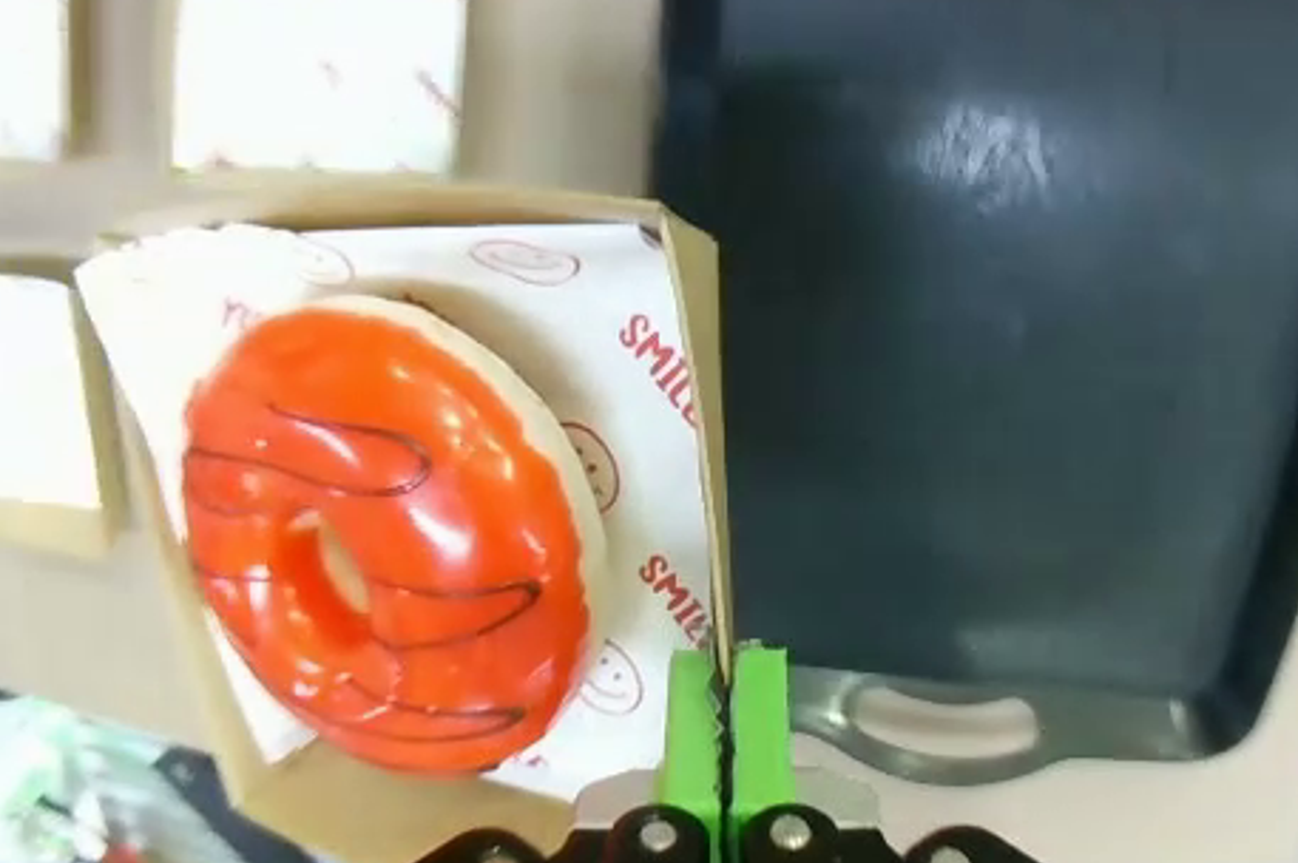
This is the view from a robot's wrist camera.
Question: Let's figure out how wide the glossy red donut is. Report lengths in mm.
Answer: 73 mm

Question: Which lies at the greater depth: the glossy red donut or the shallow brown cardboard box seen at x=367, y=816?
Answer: the shallow brown cardboard box

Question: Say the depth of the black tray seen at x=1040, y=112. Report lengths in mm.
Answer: 352 mm

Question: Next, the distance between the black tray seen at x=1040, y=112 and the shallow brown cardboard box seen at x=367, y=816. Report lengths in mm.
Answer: 317 mm

